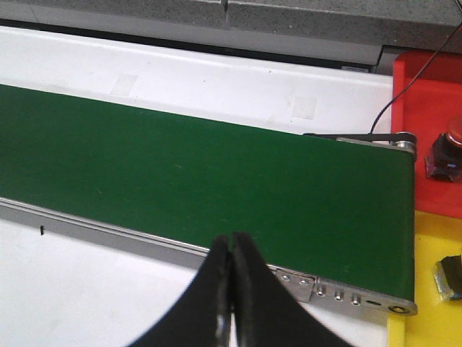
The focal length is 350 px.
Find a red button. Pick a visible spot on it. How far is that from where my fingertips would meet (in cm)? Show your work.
Where the fingertips would meet: pixel (238, 262), depth ≈ 11.7 cm
Red button: pixel (455, 124), depth ≈ 36.1 cm
Ahead = object depth - fingertip depth = 36.1 - 11.7 = 24.4 cm
Right of the fingertips ≈ 22.5 cm
Down from the fingertips ≈ -7.3 cm
Total distance = sqrt(ahead^2 + right^2 + down^2) = sqrt(24.4^2 + 22.5^2 + (-7.3)^2) = 34.0 cm
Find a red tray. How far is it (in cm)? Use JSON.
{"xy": [422, 112], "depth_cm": 47.0}
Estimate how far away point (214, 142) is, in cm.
38.4
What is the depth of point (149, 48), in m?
0.598
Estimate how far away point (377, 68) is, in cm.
52.0
